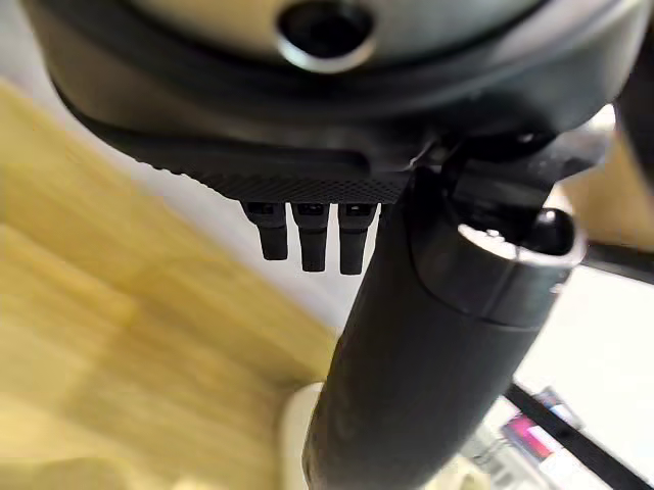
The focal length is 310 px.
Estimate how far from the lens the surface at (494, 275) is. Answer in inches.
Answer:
Depth: 2.3 in.
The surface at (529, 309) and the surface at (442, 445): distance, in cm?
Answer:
Looks like 4.7 cm.
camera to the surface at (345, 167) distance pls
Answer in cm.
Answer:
Roughly 6.6 cm.
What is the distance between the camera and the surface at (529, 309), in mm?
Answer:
Close to 63 mm.
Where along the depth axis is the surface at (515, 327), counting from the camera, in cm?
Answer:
Estimated at 6.5 cm.
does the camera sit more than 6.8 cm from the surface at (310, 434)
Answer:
yes
